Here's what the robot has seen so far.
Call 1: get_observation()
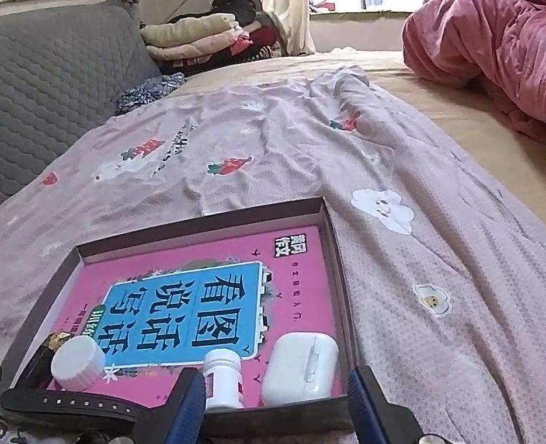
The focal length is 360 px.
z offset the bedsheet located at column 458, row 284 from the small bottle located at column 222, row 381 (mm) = 77
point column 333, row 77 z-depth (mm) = 887
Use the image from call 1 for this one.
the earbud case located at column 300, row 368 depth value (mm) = 202
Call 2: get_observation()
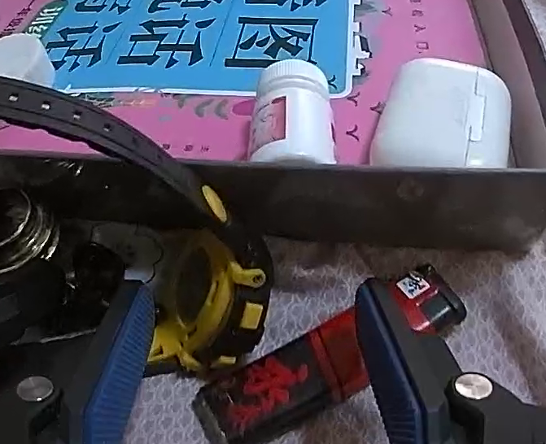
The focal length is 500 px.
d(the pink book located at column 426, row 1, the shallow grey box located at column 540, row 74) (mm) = 92
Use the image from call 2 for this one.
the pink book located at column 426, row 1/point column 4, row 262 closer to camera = point column 4, row 262
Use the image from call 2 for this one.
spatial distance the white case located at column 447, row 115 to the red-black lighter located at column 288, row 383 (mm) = 94
